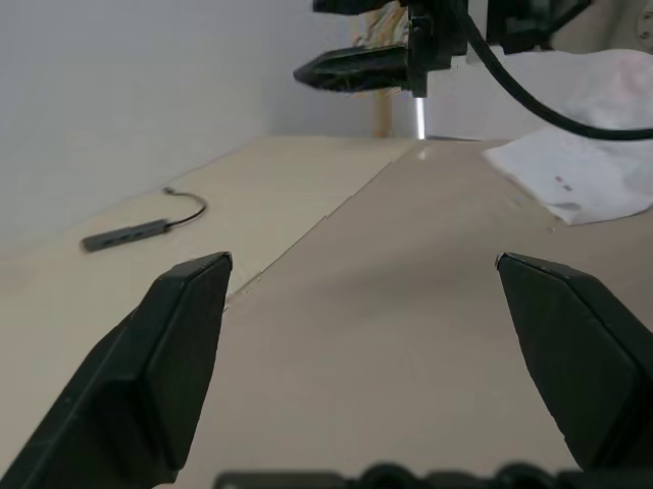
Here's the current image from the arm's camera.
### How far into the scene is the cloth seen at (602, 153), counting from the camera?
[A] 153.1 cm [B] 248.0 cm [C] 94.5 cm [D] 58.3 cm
D

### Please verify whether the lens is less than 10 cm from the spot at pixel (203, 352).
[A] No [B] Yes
B

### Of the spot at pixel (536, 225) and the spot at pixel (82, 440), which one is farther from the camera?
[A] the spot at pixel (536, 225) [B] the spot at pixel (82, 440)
A

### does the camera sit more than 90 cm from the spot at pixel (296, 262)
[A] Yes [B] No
B

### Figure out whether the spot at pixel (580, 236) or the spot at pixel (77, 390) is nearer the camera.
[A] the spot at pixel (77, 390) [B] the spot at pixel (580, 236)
A

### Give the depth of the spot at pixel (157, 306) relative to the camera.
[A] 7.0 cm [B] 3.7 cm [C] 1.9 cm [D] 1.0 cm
A

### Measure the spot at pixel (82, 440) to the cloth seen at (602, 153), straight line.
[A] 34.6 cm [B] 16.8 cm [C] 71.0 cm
C

